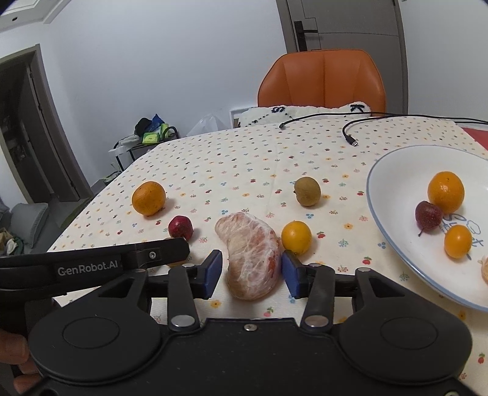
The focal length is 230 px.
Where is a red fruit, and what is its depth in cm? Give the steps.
Pixel: (180, 227)
Edge pixels: (168, 224), (193, 230)
Size in the image = sqrt((193 - 168)^2 + (230 - 224)^2) = 26 px
Physical size ≈ 2.5 cm
Distance from the camera = focal length * physical size / size in the image = 230 * 2.5 / 26 = 22.1 cm
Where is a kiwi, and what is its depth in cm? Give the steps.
Pixel: (307, 189)
Edge pixels: (302, 177), (313, 205)
Size in the image = sqrt((313 - 302)^2 + (205 - 177)^2) = 30 px
Physical size ≈ 2.8 cm
Distance from the camera = focal length * physical size / size in the image = 230 * 2.8 / 30 = 21.5 cm
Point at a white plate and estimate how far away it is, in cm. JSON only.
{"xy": [399, 179], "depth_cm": 18.5}
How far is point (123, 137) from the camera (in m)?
1.945
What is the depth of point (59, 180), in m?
2.144
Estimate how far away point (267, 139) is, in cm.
38.8
